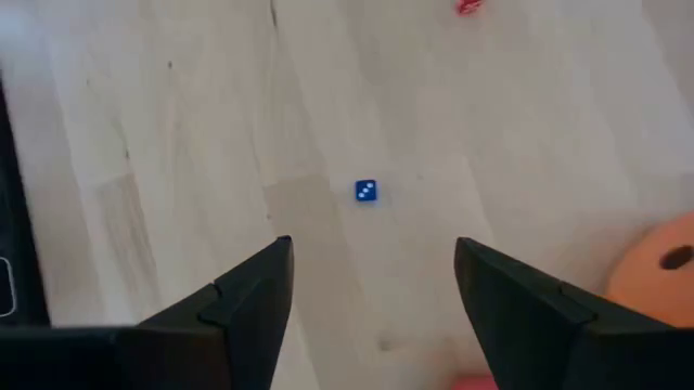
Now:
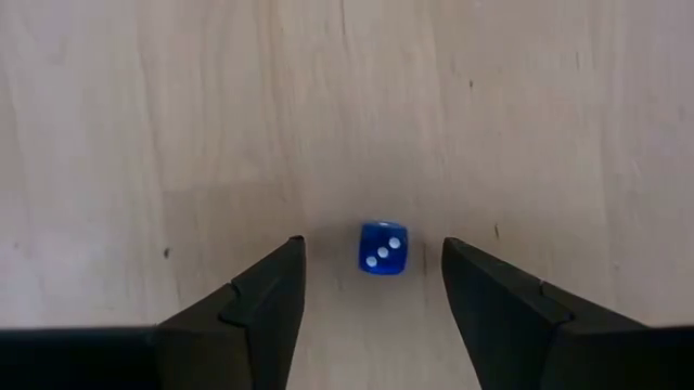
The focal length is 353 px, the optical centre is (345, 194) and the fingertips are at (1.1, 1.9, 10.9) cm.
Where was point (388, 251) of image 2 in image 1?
[368, 189]
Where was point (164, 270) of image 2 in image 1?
[268, 227]
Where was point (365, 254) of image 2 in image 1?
[358, 191]
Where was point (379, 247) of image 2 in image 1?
[364, 188]
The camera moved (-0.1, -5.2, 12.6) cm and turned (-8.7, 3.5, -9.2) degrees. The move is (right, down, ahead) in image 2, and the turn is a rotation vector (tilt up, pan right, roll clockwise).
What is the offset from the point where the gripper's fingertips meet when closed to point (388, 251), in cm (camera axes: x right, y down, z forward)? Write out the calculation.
In image 1: (368, 189)
Lens distortion: small
Corrected for the turn = (368, 189) rotated by (8.7, -3.5, 9.2) degrees = (351, 137)
Parallax in y = 137 - 251 = -114 px
Pixels from centre = 137 - 194 = -57 px
Depth = (focal length * move down - pixels from centre * move ahead) / parallax = (353 * (-5.2) - (-57) * 12.6) / (-114) = (-1835.6 - (-718.2)) / (-114) = -1117.4 / (-114) = 9.8 cm
Right of the camera = (x - centre x) * depth / focal length = (388 - 345) * 9.8 / 353 = 1.2 cm
Down from the camera = (y - centre y) * depth / focal length = (251 - 194) * 9.8 / 353 = 1.6 cm
From the fingertips = (right, down, depth) - fingertips = (1.2, 1.6, 9.8) - (1.1, 1.9, 10.9) = (0.1, -0.3, -1.1) cm
Would the fingertips close on that exact spot? yes
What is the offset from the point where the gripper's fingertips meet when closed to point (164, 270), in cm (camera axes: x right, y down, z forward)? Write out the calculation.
In image 1: (268, 227)
Lens distortion: small
Corrected for the turn = (268, 227) rotated by (8.7, -3.5, 9.2) degrees = (245, 159)
Parallax in y = 159 - 270 = -111 px
Pixels from centre = 159 - 194 = -35 px
Depth = (focal length * move down - pixels from centre * move ahead) / parallax = (353 * (-5.2) - (-35) * 12.6) / (-111) = (-1835.6 - (-441)) / (-111) = -1394.6 / (-111) = 12.6 cm
Right of the camera = (x - centre x) * depth / focal length = (164 - 345) * 12.6 / 353 = -6.5 cm
Down from the camera = (y - centre y) * depth / focal length = (270 - 194) * 12.6 / 353 = 2.7 cm
From the fingertips = (right, down, depth) - fingertips = (-6.5, 2.7, 12.6) - (1.1, 1.9, 10.9) = (-7.6, 0.8, 1.7) cm
Would the fingertips close on that exact spot? no
